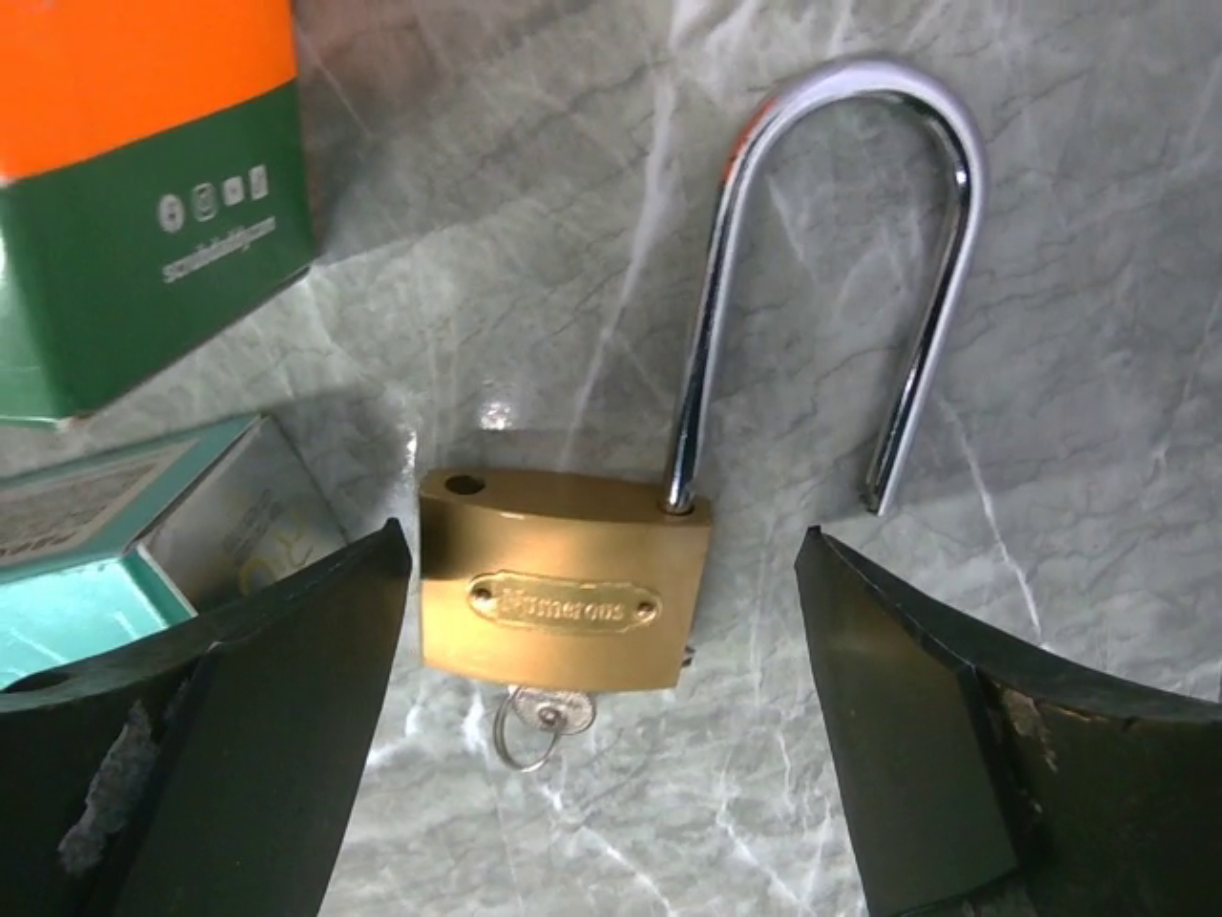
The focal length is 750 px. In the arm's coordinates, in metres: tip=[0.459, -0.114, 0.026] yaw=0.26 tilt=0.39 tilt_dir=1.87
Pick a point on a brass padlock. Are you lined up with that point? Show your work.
Brass padlock: at (568, 579)
Going straight down, the gripper lands at: (598, 547)
Error right in the picture ≈ -0.005 m
Error up in the picture ≈ -0.005 m
Picture right, in the arm's axes = (cos(yaw), sin(yaw)) = (cos(0.26), sin(0.26)) = (0.966, 0.257)
Picture up, in the arm's axes = (-sin(yaw), cos(yaw)) = (-0.257, 0.966)
Move = error right × picture right + error up × picture up = -0.005 × (0.966, 0.257) + (-0.005) × (-0.257, 0.966) = (-0.004, -0.006) m
Target = tip + move = (0.459, -0.114) + (-0.004, -0.006) = (0.455, -0.120) m
Distance to move = √((-0.004)² + (-0.006)²) = 0.007 m
Lined up (within 0.02 m)? 0.007 < 0.02, so yes
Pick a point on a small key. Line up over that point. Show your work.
Small key: at (541, 721)
Going straight down, the gripper lands at: (598, 547)
Error right in the picture ≈ -0.016 m
Error up in the picture ≈ -0.059 m
Picture right, in the arm's axes = (cos(yaw), sin(yaw)) = (cos(0.26), sin(0.26)) = (0.966, 0.257)
Picture up, in the arm's axes = (-sin(yaw), cos(yaw)) = (-0.257, 0.966)
Move = error right × picture right + error up × picture up = -0.016 × (0.966, 0.257) + (-0.059) × (-0.257, 0.966) = (0.000, -0.061) m
Target = tip + move = (0.459, -0.114) + (0.000, -0.061) = (0.459, -0.175) m
Distance to move = √(0.000² + (-0.061)²) = 0.061 m
Lined up already (within 0.02 m)? 0.061 ≥ 0.02, so no
